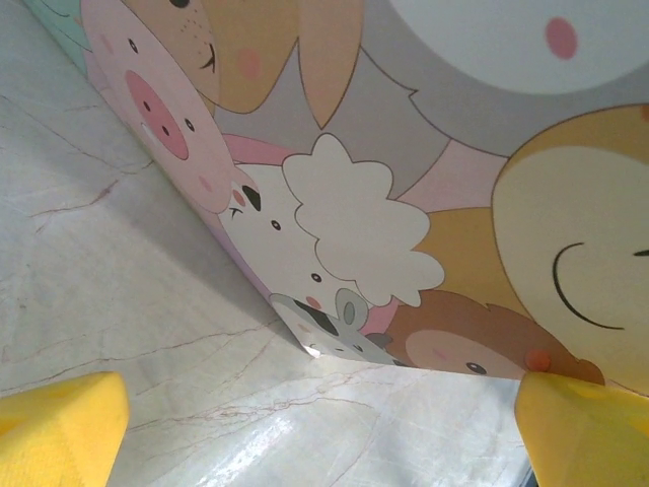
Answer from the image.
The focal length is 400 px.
Pixel (174, 100) vs the worktop at pixel (122, 274), which is nearer the lens? Reply in plain English. It's pixel (174, 100).
quick check: pixel (51, 82) or pixel (300, 397) closer to cam? Reply in plain English. The nearer one is pixel (51, 82).
Estimate how far the worktop at pixel (122, 274) lies from pixel (245, 145) in the physical scene. Reply in plain English. Roughly 7.1 cm in a straight line.
Estimate the camera's range to pixel (448, 451). Reply in plain English. I'd say 20.4 cm.
Compare the depth of pixel (91, 179) and pixel (245, 145); which is closer to the camera? Reply in plain English. Pixel (245, 145) is nearer the lens.
